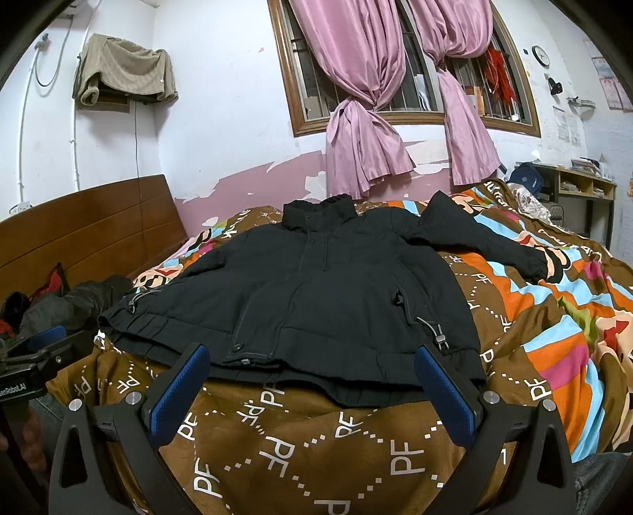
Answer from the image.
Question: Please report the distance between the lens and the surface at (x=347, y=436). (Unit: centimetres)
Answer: It's roughly 17.7 cm from the lens.

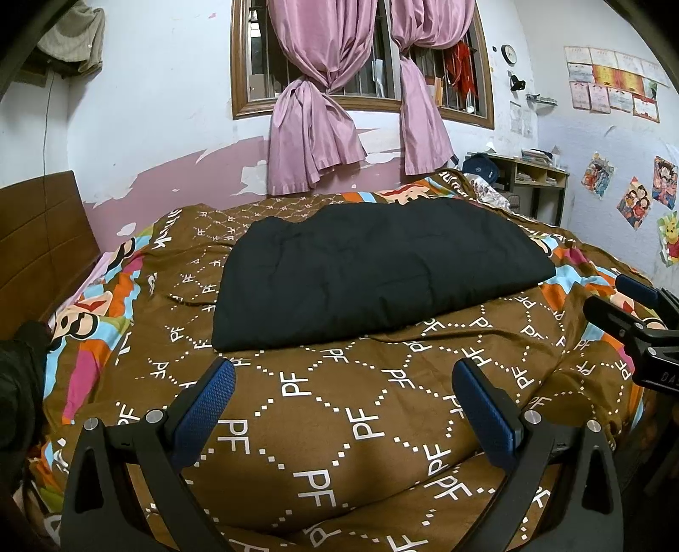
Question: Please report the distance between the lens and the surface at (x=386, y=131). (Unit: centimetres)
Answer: It's roughly 123.4 cm from the lens.

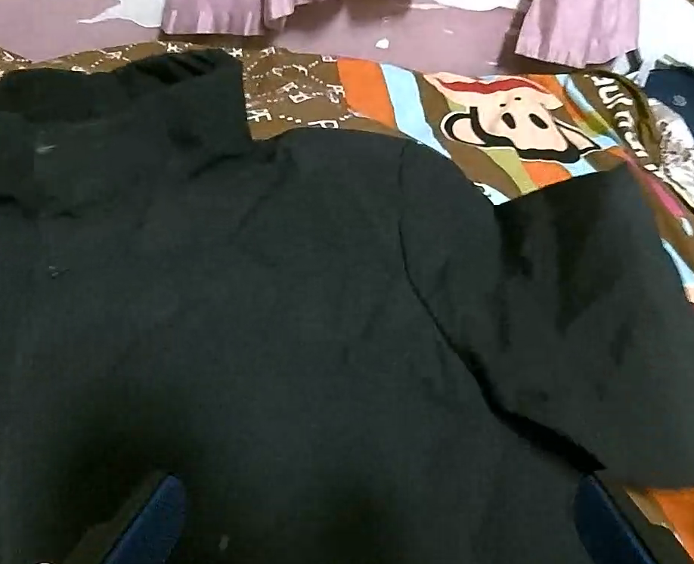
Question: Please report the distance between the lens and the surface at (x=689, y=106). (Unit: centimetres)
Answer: It's roughly 88.4 cm from the lens.

